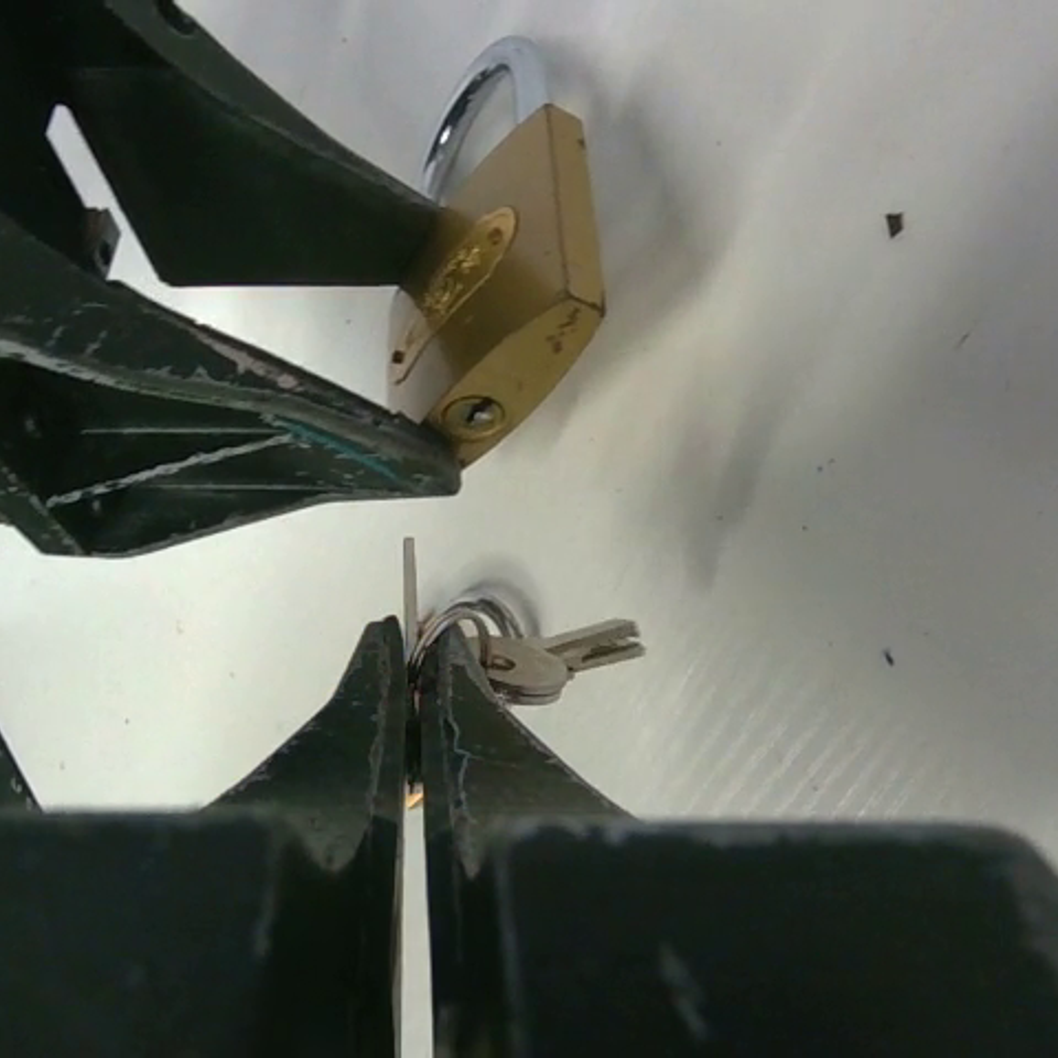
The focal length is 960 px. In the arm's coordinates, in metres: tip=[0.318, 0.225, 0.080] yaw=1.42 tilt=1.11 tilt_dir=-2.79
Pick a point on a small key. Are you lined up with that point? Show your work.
Small key: at (532, 666)
Going straight down, the gripper lands at: (599, 622)
Error right in the picture ≈ 0.013 m, ignoring height (the point only appears left of the landing spot because of the viewpoint)
Error up in the picture ≈ -0.004 m
Picture right, in the arm's axes = (cos(yaw), sin(yaw)) = (cos(1.42), sin(1.42)) = (0.150, 0.989)
Picture up, in the arm's axes = (-sin(yaw), cos(yaw)) = (-0.989, 0.150)
Move = error right · picture right + error up · picture up = 0.013 · (0.150, 0.989) + (-0.004) · (-0.989, 0.150) = (0.006, 0.012) m
Goal = tip + move = (0.318, 0.225) + (0.006, 0.012) = (0.324, 0.237) m
Length of the move = √(0.006² + 0.012²) = 0.013 m
Lined up (within 0.02 m)? 0.013 < 0.02, so yes
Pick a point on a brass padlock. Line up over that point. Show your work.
Brass padlock: at (499, 307)
Going straight down, the gripper lands at: (599, 622)
Error right in the picture ≈ -0.004 m
Error up in the picture ≈ 0.057 m
Picture right, in the arm's axes = (cos(yaw), sin(yaw)) = (cos(1.42), sin(1.42)) = (0.150, 0.989)
Picture up, in the arm's axes = (-sin(yaw), cos(yaw)) = (-0.989, 0.150)
Move = error right · picture right + error up · picture up = -0.004 · (0.150, 0.989) + 0.057 · (-0.989, 0.150) = (-0.057, 0.005) m
Goal = tip + move = (0.318, 0.225) + (-0.057, 0.005) = (0.261, 0.230) m
Length of the move = √((-0.057)² + 0.005²) = 0.057 m
Lined up before the move (within 0.02 m)? 0.057 ≥ 0.02, so no
